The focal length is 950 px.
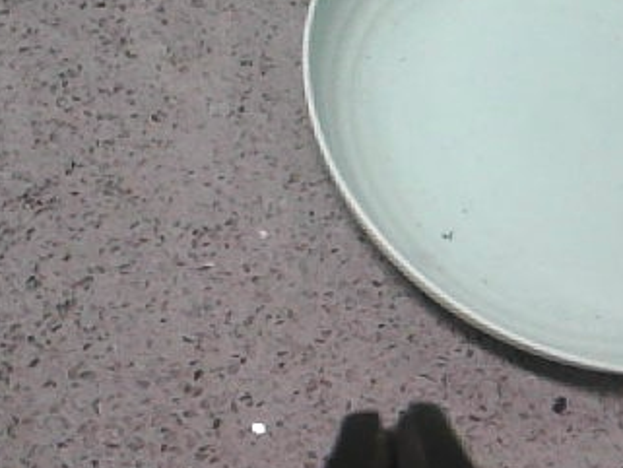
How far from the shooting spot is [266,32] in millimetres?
336

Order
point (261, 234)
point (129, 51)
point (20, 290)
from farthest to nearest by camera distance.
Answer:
point (129, 51), point (261, 234), point (20, 290)

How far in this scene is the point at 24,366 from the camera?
10.53 inches

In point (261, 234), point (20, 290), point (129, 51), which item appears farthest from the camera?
point (129, 51)

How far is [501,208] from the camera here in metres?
0.31

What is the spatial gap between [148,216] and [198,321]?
0.122ft

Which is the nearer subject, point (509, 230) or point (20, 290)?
point (20, 290)

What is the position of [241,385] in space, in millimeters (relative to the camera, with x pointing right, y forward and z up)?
(-20, 274, -43)

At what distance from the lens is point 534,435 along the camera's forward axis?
0.28m

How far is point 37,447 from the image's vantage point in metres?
0.26

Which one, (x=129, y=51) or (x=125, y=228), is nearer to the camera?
(x=125, y=228)

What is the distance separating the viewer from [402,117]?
32.3 cm

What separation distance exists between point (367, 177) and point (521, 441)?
0.09 m

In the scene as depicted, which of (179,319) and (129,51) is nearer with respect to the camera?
(179,319)

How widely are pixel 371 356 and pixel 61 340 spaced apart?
0.09 meters

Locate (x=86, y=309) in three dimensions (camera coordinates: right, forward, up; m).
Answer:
(-0.063, 0.278, -0.021)

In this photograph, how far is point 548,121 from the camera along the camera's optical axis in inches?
13.08

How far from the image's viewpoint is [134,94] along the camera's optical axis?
31.4 cm

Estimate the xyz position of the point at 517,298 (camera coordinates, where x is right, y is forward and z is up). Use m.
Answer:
(0.064, 0.294, -0.020)

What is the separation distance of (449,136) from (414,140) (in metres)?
0.01

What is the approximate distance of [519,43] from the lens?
0.35 metres

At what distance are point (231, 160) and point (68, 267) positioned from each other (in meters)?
0.06

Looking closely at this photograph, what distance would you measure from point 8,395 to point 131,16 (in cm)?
13.5
